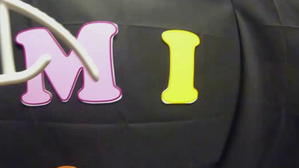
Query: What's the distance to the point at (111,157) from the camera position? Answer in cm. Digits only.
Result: 60.2
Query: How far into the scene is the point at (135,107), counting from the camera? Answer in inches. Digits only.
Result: 24.3
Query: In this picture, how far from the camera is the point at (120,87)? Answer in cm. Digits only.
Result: 59.8
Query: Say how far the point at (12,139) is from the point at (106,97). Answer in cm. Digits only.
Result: 39.0
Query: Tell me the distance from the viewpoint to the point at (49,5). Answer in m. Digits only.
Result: 0.509
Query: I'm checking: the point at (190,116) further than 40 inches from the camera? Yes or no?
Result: no
